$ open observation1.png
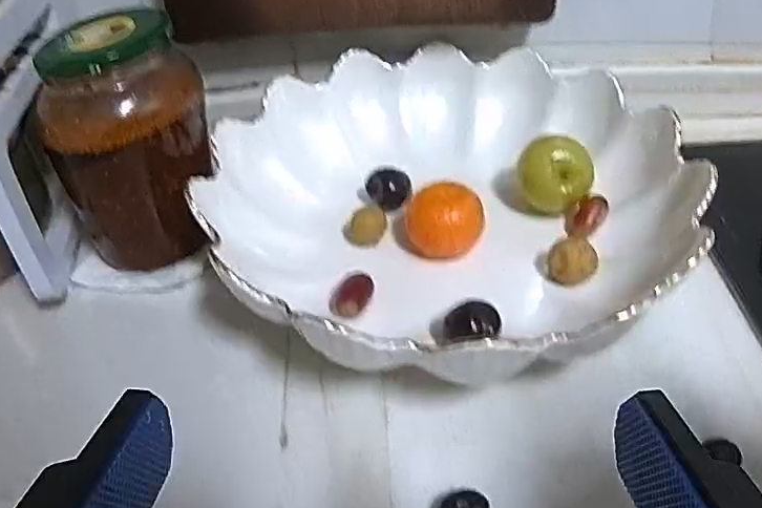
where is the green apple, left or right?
right
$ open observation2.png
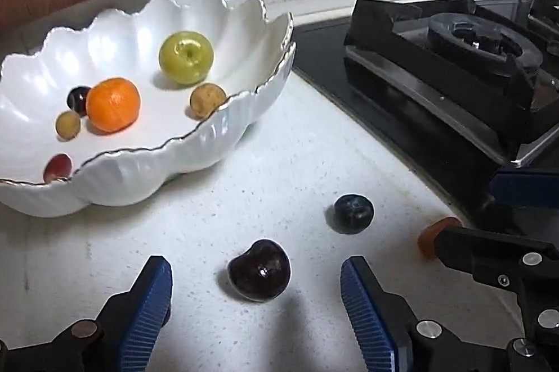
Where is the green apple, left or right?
left
